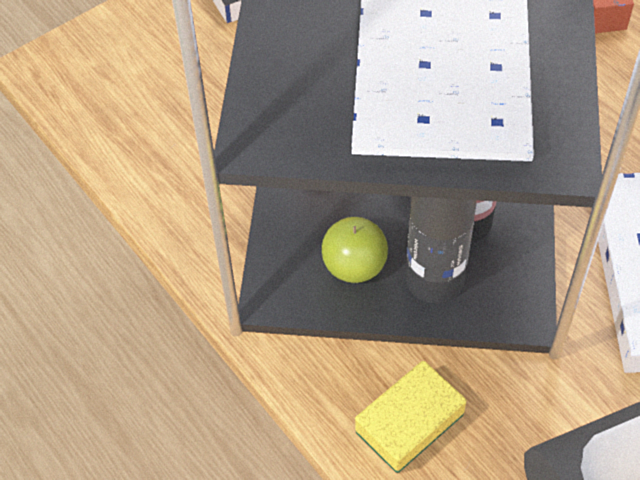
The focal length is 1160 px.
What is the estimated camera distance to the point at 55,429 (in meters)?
1.823

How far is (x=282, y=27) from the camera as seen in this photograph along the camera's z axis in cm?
104.6

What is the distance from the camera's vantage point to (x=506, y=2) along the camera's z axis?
1.043 m

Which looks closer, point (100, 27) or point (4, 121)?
point (100, 27)

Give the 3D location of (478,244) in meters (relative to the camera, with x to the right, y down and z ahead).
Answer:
(0.165, 0.005, 1.212)

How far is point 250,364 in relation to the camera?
3.796ft

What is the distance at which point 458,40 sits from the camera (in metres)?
1.019

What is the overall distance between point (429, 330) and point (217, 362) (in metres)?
0.784

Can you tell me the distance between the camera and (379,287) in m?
1.186

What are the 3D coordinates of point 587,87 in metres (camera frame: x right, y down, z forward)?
(0.230, -0.131, 0.999)

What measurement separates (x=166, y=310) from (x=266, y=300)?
0.787 metres

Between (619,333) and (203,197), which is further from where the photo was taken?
(203,197)

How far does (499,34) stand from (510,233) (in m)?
0.266

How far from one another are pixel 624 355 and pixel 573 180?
27.0cm

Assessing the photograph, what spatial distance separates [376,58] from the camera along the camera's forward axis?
1009 mm

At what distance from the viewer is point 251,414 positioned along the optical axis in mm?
1830
